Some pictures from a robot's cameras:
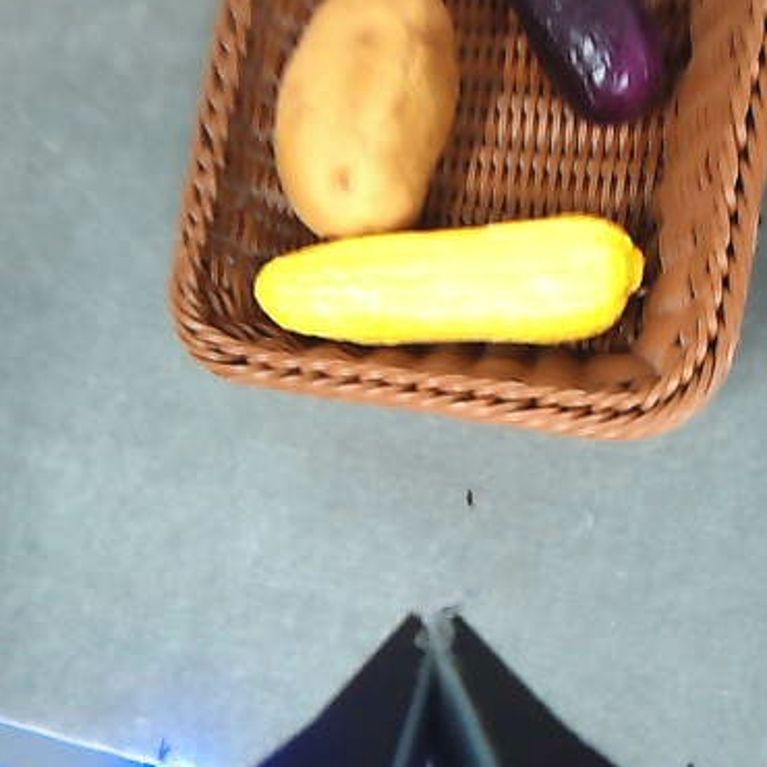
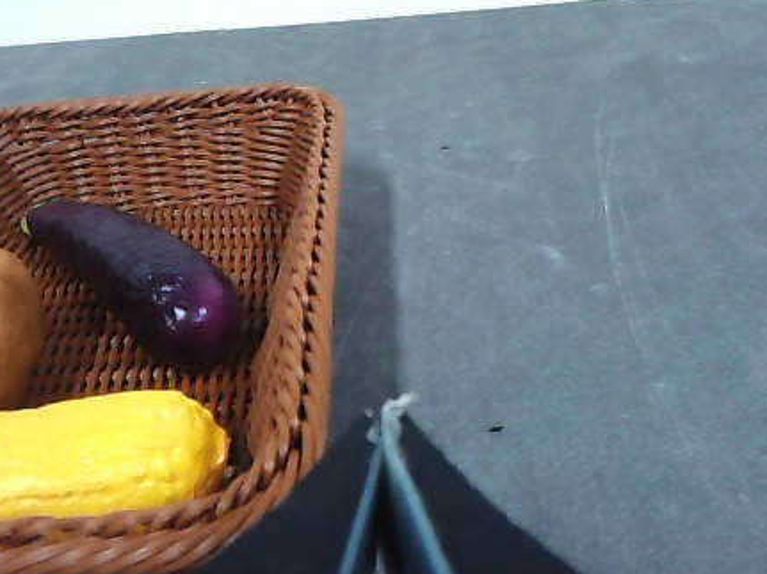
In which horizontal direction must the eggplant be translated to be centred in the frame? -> right
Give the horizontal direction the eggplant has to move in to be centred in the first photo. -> left
